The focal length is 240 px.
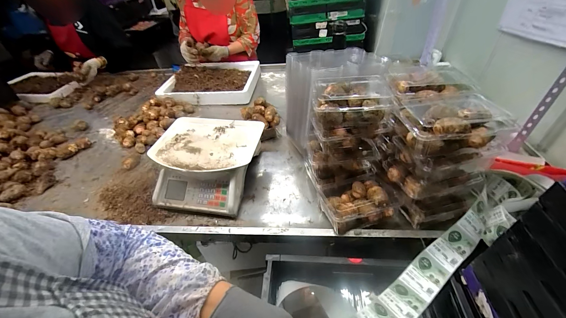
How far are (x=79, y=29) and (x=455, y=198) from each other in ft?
7.13

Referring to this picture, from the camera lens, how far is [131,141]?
94.9 cm

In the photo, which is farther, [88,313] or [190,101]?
[190,101]

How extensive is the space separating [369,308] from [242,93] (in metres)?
0.99

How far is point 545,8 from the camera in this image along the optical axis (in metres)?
0.73

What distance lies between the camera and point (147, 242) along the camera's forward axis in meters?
0.34

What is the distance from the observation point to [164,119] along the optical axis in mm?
1030

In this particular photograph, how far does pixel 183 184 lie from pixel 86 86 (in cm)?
138.6

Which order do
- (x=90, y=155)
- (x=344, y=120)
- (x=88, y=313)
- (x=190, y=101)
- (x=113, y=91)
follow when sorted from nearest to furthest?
(x=88, y=313), (x=344, y=120), (x=90, y=155), (x=190, y=101), (x=113, y=91)

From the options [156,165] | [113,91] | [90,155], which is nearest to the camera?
[156,165]

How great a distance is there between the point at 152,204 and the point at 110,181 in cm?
26.3

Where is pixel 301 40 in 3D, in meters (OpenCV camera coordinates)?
(0.116, -0.732, 1.477)

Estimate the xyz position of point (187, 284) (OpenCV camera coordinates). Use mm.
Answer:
(-118, 156, 295)

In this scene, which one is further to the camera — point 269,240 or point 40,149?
point 40,149

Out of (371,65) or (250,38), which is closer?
(371,65)

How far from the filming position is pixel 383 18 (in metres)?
1.31

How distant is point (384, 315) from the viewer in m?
0.40

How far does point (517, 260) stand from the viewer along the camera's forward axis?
14.25 inches

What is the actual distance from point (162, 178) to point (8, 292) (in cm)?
53.6

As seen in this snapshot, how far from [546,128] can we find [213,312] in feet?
3.27

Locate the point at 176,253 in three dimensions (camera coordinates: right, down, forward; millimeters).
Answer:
(-154, 136, 345)

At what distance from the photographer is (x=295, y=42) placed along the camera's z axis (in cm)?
148.8

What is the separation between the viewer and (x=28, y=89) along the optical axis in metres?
1.47
